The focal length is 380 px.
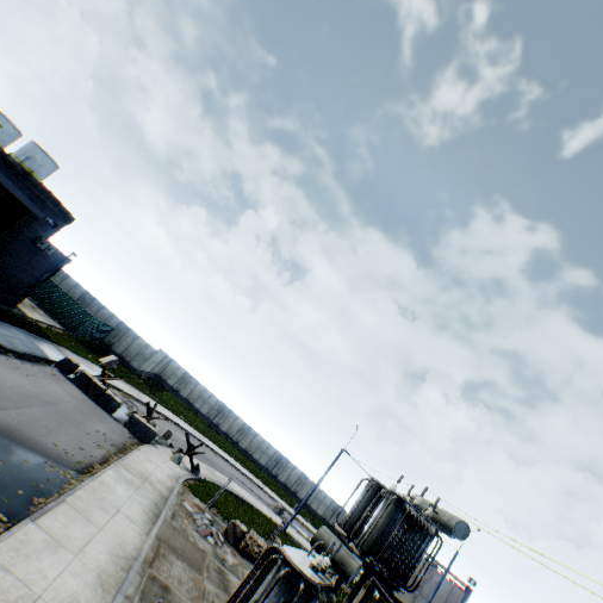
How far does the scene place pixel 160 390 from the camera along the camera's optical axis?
45.4 metres

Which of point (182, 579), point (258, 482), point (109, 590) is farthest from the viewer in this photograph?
point (258, 482)

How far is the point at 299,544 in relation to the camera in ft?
98.0

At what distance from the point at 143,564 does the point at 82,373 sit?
15108 mm

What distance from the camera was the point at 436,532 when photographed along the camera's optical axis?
15.4m

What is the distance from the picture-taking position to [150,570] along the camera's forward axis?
11.1 meters

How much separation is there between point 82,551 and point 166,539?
4.52m

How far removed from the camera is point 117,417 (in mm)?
23437

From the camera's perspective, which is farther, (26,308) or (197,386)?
(197,386)

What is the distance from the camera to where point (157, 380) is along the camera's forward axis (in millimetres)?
53295

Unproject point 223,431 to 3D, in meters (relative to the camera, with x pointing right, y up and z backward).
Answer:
(-10.80, -18.49, -53.35)

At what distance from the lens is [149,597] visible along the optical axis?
391 inches

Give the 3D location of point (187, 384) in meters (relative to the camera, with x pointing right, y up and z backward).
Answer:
(-15.80, -11.83, -53.96)

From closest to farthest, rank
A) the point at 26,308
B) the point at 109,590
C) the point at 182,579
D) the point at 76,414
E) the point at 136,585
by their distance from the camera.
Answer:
the point at 109,590 < the point at 136,585 < the point at 182,579 < the point at 76,414 < the point at 26,308

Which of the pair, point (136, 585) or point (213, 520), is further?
point (213, 520)

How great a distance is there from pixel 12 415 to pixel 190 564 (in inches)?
321

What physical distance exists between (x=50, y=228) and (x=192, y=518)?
67.6 feet

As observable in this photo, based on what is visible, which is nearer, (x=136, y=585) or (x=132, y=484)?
(x=136, y=585)

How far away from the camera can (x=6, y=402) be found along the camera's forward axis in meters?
14.4

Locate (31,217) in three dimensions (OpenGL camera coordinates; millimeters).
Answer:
(-16131, 4933, -24101)

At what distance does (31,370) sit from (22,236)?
381 inches

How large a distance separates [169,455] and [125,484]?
901cm

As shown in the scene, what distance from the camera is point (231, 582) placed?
14.4 m
